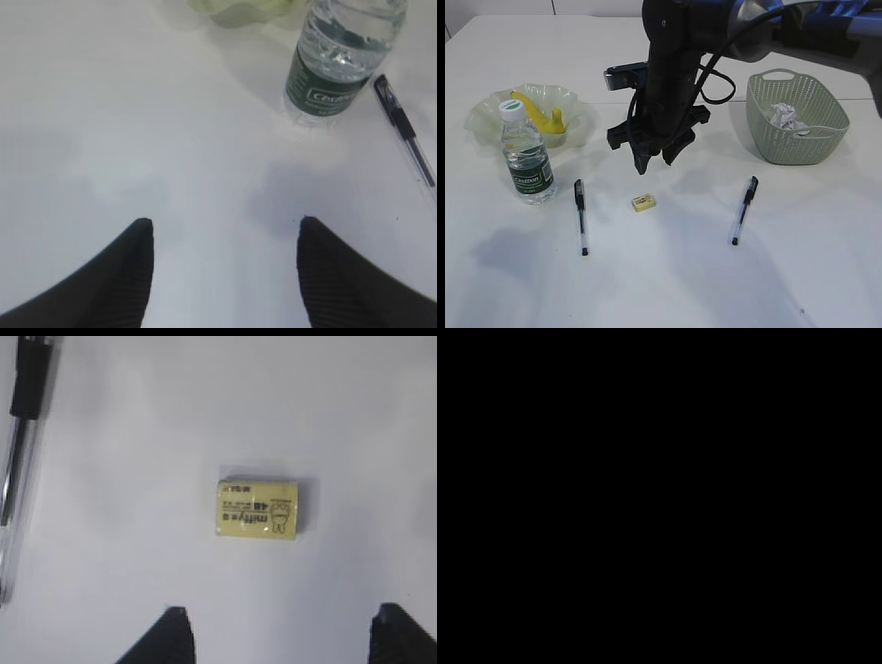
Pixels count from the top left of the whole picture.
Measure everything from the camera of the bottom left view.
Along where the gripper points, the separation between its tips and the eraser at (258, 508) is 0.087 meters.
